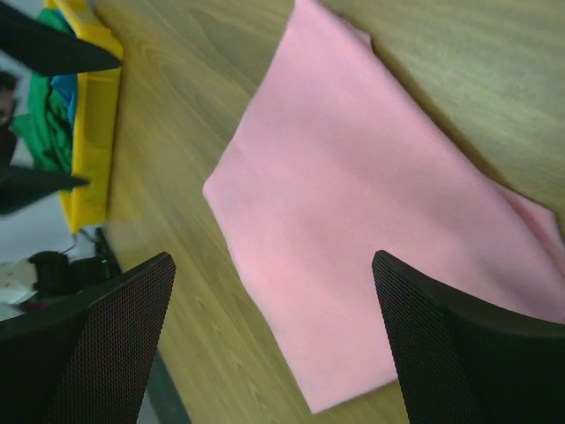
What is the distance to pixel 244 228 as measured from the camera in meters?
0.32

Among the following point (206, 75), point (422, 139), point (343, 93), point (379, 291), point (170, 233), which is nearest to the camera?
point (379, 291)

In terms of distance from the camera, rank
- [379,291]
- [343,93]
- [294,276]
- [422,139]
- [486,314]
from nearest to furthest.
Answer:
[486,314]
[379,291]
[422,139]
[343,93]
[294,276]

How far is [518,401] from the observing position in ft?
0.20

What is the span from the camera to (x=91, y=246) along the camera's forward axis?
2.192 ft

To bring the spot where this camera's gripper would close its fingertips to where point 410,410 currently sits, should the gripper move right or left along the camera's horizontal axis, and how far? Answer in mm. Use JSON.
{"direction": "right", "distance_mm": 45}

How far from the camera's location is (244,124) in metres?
0.30

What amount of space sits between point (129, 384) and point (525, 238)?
17.5 cm

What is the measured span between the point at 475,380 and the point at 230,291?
1.010ft

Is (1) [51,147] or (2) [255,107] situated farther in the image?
(1) [51,147]

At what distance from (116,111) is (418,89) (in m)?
0.50

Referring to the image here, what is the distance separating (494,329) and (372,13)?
195 mm

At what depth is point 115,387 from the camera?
100 mm

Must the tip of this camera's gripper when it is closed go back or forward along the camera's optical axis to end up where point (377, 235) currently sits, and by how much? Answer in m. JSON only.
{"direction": "forward", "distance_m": 0.072}

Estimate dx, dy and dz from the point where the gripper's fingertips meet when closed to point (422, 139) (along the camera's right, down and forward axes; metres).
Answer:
(0.081, -0.061, 0.042)

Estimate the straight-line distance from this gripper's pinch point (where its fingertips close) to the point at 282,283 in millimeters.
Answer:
150

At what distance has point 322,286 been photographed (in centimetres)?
26.1

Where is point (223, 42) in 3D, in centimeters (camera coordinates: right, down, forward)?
(-5.5, -15.5, 31.3)

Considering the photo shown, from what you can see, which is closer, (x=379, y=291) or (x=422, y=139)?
(x=379, y=291)

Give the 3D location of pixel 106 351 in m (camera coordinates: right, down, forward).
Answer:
(-0.049, 0.037, 0.095)

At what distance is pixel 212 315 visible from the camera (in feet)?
1.30

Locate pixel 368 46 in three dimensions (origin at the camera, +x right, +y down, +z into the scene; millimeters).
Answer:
(50, -100, 207)

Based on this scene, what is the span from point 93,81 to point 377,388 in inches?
21.02

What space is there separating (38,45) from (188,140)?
0.575 ft

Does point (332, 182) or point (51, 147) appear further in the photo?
point (51, 147)

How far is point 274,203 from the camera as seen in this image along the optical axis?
291mm

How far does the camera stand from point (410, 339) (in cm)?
10.7
